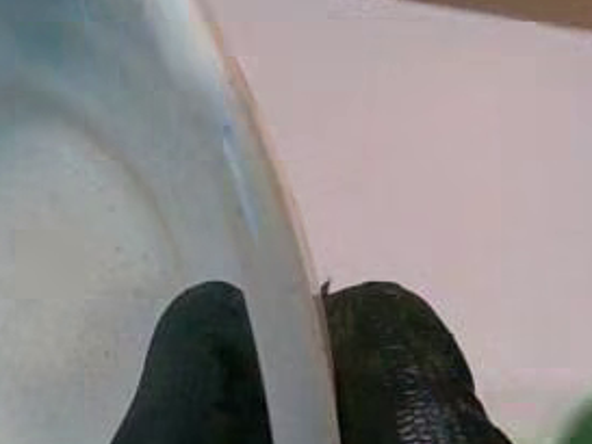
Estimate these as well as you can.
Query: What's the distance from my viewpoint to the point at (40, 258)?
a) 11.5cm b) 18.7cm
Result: a) 11.5cm
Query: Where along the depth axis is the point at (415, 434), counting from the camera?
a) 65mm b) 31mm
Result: a) 65mm
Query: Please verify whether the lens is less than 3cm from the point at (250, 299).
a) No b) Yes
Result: a) No
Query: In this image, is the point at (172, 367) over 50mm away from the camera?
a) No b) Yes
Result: b) Yes
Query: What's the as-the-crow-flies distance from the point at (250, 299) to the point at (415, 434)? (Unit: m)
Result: 0.016m
